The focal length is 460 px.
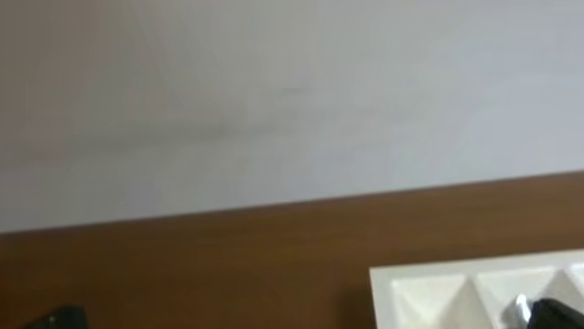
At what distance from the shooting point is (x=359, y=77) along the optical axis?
2.041 ft

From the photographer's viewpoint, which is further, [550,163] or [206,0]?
[550,163]

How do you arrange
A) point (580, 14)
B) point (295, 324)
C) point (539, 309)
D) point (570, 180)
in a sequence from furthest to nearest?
1. point (570, 180)
2. point (580, 14)
3. point (295, 324)
4. point (539, 309)

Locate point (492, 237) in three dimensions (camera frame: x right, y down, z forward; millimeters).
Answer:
(241, 88, 543)

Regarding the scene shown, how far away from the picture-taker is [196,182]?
0.692 m

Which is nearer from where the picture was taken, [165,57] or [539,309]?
[539,309]

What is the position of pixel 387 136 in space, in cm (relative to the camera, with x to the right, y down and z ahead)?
(13.7, -4.0, 65.2)

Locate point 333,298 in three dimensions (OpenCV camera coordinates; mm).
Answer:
(45, 143, 490)

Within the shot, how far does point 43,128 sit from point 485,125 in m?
0.629

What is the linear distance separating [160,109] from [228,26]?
6.00 inches

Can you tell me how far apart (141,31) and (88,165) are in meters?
0.216

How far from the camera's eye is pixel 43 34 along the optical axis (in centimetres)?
62.0

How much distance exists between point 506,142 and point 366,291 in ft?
1.060

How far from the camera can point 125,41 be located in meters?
0.619

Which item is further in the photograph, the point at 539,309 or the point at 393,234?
the point at 393,234

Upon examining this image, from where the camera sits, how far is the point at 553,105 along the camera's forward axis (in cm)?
62.2

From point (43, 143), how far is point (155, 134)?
166 mm

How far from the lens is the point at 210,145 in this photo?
669 mm

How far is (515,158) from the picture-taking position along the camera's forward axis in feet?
2.149

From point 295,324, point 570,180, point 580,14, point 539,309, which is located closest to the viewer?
point 539,309

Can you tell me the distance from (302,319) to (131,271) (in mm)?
250

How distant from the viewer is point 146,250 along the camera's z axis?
24.99 inches

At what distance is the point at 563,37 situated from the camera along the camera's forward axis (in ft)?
1.929
